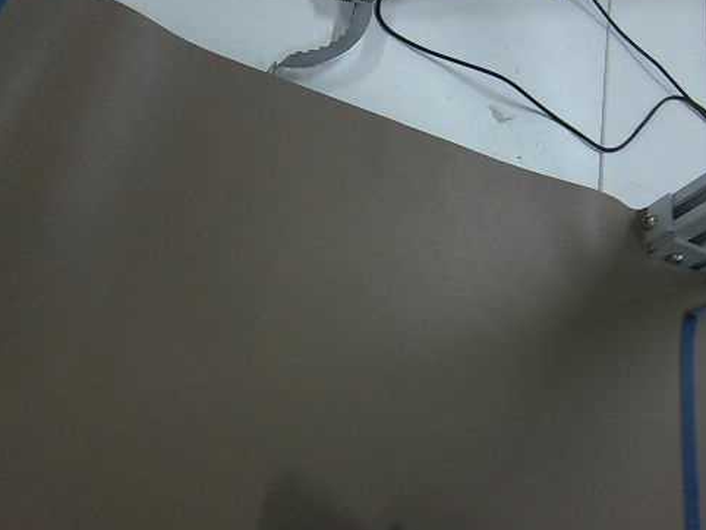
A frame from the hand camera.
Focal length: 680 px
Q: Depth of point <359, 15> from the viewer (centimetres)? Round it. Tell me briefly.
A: Along the camera's viewing axis, point <359, 15> is 55 centimeters out.
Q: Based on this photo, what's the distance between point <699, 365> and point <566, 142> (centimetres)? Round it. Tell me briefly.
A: Measured point to point, point <699, 365> and point <566, 142> are 24 centimeters apart.
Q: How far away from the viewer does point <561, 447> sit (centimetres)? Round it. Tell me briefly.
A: Relative to the camera, point <561, 447> sits at a depth of 35 centimeters.
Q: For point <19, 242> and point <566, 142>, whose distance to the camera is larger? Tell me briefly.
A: Of point <19, 242> and point <566, 142>, the more distant from the viewpoint is point <566, 142>.
